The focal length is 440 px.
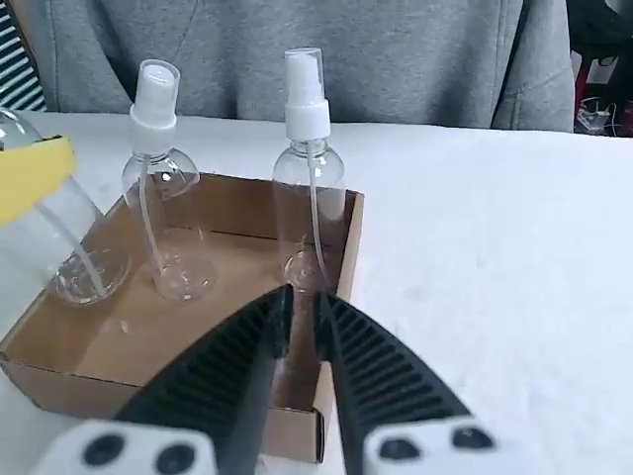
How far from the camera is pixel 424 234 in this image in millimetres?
338

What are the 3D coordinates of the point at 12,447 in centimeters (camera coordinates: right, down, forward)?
(-16.1, 10.8, 22.7)

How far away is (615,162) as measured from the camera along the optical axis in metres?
0.400

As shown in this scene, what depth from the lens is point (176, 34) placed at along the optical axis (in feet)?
1.339

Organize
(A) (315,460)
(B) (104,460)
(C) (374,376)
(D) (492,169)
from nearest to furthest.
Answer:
(B) (104,460), (C) (374,376), (A) (315,460), (D) (492,169)

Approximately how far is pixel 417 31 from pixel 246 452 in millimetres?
383

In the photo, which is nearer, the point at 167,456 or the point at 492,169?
the point at 167,456

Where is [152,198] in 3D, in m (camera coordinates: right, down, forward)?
(-0.097, -0.022, 0.250)

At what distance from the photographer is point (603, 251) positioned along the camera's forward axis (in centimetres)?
32.2

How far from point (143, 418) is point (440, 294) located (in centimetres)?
24.0

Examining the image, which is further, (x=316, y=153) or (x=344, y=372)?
(x=316, y=153)

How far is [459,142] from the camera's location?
42.9 centimetres

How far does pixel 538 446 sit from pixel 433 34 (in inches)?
12.98

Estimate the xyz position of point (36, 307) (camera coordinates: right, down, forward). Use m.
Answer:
(-0.148, 0.035, 0.228)

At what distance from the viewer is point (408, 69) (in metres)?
0.414

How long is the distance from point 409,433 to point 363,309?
210 mm

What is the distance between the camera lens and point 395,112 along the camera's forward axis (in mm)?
445

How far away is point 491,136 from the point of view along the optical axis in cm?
43.4

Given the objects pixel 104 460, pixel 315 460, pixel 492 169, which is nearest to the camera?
pixel 104 460

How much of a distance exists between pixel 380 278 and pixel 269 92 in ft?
0.731

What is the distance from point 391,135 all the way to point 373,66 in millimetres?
66

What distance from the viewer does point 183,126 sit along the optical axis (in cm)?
45.2

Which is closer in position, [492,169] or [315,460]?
[315,460]
